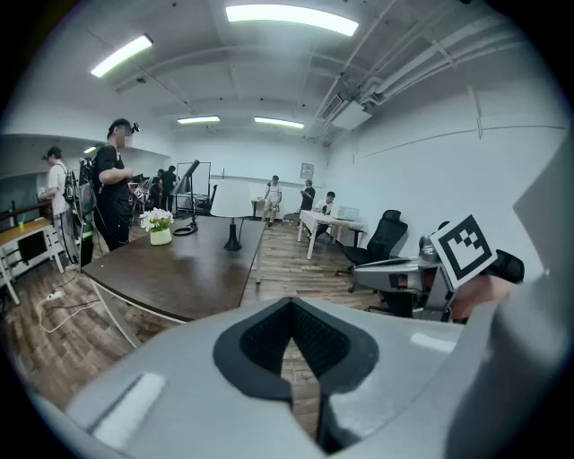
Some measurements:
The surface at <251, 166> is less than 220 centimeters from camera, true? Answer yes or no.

no

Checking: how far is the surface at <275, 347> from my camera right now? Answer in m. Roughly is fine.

0.08 meters

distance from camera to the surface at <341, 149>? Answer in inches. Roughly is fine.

131 inches

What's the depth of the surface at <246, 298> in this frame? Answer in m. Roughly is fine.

1.25 meters

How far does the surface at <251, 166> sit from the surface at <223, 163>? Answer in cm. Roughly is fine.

92 centimeters

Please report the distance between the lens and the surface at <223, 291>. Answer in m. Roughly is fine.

0.38 meters

